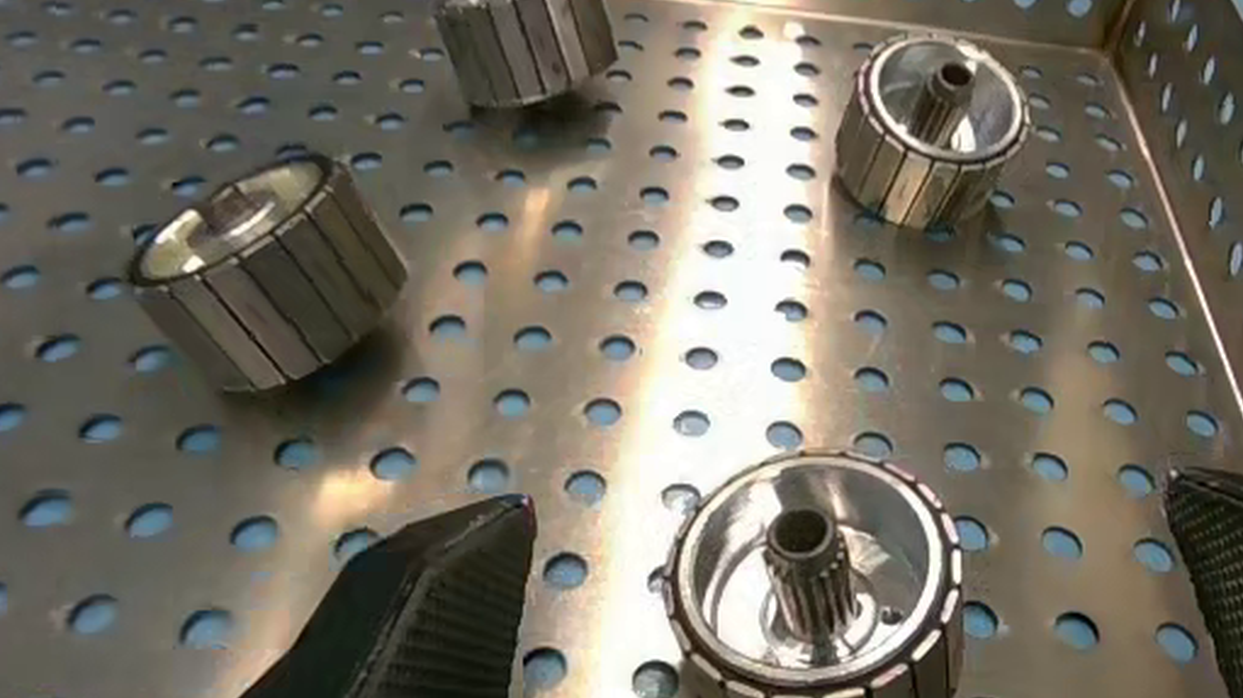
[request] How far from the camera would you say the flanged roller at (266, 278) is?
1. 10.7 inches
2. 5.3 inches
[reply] 2
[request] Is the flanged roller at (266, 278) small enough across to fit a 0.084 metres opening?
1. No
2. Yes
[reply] 2
